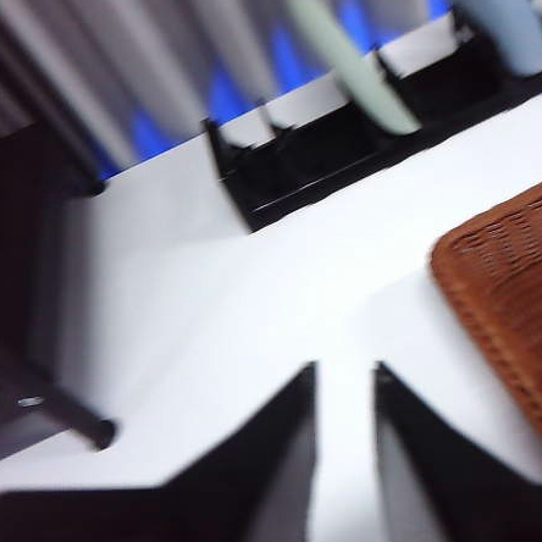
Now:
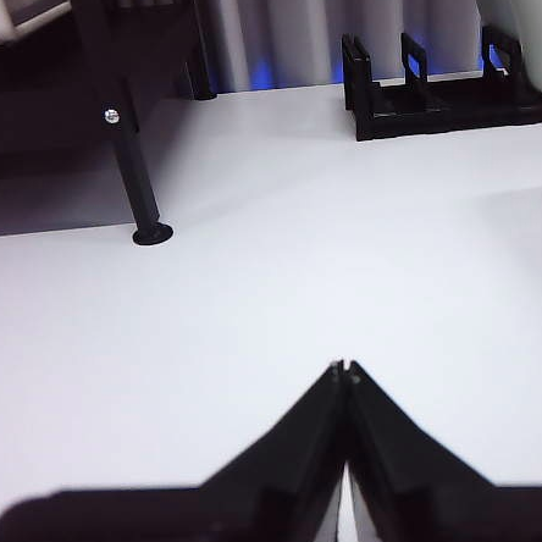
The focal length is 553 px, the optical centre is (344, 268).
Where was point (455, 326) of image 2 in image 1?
[352, 486]
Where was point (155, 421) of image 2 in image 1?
out of view
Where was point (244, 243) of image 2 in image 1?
[178, 417]
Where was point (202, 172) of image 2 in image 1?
[122, 319]
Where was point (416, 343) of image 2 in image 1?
[326, 514]
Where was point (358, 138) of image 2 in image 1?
[247, 229]
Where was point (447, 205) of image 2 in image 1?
[335, 317]
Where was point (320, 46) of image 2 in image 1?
[186, 99]
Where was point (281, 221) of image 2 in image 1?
[202, 378]
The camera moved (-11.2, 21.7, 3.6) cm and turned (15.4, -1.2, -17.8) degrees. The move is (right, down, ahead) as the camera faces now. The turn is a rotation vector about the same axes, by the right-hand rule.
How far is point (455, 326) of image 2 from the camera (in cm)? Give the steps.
Match in image 1: (352, 486)
Lens distortion: small
Corrected for the turn = (352, 486) rotated by (-15.4, 1.2, 17.8) degrees = (262, 673)
Shift in y = 673 - 326 = 347 px
Pixels from centre = 673 - 268 = 405 px
Depth = (focal length × move down - pixels from centre × move ahead) / shift = (553 × 21.7 - 405 × 3.6) / 347 = (12000.1 - 1458) / 347 = 10542.1 / 347 = 30.4 cm
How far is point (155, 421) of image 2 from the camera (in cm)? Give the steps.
Match in image 1: out of view, so can't triangulate
Estimated depth ≈ 26.0 cm
